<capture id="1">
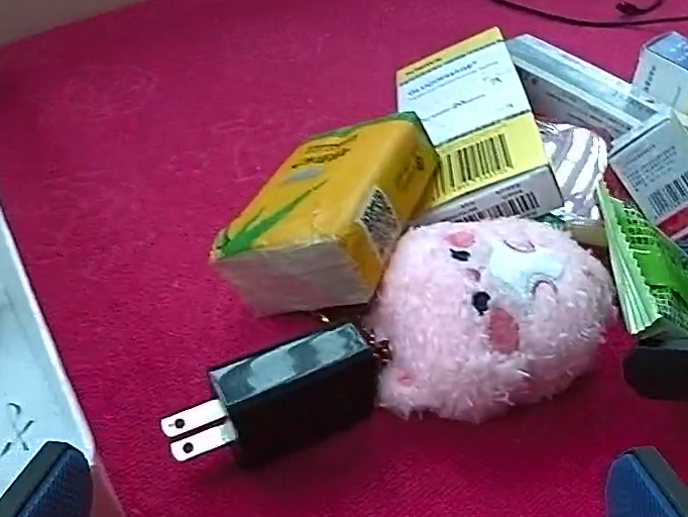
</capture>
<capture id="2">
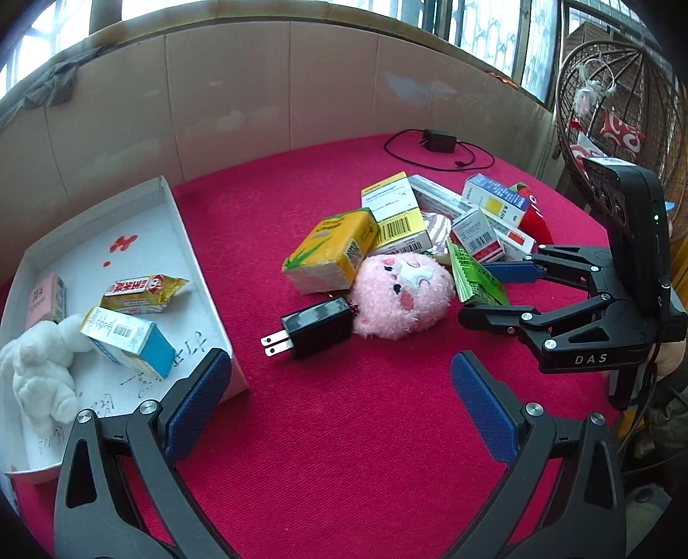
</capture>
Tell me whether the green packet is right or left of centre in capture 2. right
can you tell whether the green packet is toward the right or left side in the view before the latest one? right
